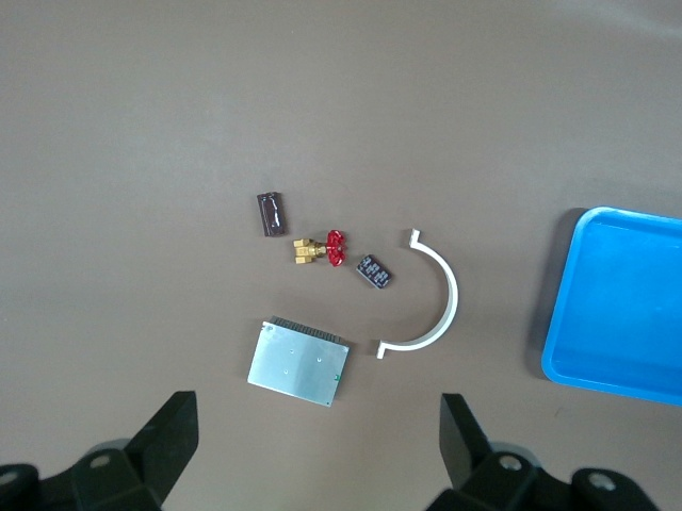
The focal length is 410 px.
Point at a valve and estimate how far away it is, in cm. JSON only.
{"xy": [309, 249], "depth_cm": 59.6}
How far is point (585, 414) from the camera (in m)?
0.640
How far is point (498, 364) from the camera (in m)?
0.634
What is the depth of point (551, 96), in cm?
57.9
